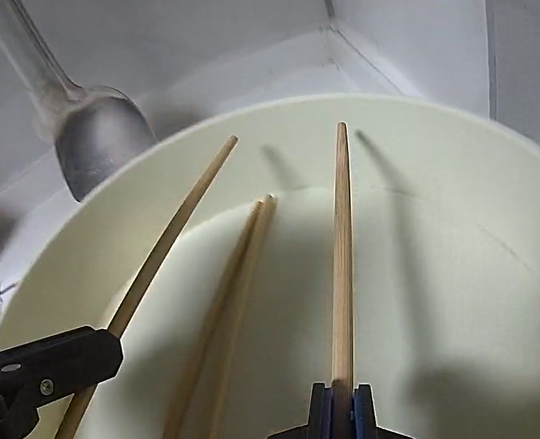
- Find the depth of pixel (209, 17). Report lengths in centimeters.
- 38.0 centimeters
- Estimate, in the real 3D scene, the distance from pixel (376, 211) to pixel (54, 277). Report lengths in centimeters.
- 18.4 centimeters
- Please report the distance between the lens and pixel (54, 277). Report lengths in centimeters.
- 22.8 centimeters
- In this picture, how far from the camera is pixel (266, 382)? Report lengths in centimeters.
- 18.4 centimeters
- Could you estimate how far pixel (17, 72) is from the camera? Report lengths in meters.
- 0.362 meters
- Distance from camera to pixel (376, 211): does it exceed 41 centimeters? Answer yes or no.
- no
